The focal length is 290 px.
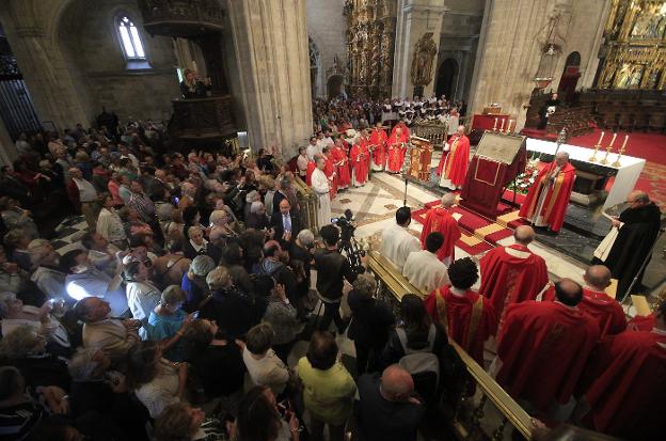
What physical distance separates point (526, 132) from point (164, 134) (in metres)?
16.4

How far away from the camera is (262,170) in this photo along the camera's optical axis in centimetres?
719

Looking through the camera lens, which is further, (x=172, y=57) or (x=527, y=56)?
(x=172, y=57)

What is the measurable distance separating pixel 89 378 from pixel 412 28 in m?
17.0

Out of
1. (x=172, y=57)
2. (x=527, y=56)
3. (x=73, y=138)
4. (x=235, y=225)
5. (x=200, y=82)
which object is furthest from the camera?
(x=172, y=57)

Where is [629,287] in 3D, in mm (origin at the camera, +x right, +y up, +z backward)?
(4209, -956, -4164)

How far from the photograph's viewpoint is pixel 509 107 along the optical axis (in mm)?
13625

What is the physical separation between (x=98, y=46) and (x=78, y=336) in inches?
739

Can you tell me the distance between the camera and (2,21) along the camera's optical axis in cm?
1120

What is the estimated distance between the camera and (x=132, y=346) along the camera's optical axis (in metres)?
2.03

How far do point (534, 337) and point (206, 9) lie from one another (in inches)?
382

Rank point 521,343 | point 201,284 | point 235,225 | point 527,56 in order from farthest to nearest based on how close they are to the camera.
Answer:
point 527,56 → point 235,225 → point 201,284 → point 521,343

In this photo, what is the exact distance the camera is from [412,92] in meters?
15.9

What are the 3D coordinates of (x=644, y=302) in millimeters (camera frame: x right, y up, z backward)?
(3069, -811, -2891)

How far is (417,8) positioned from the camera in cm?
1407

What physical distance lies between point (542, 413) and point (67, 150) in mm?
12472

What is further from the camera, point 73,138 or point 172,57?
point 172,57

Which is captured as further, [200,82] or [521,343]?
[200,82]

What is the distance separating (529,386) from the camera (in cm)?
266

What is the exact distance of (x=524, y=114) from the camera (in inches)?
551

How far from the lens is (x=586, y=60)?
16766mm

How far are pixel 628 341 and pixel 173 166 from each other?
25.9 feet

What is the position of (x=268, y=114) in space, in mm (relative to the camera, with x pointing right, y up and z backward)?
(-1985, 3248, -9008)
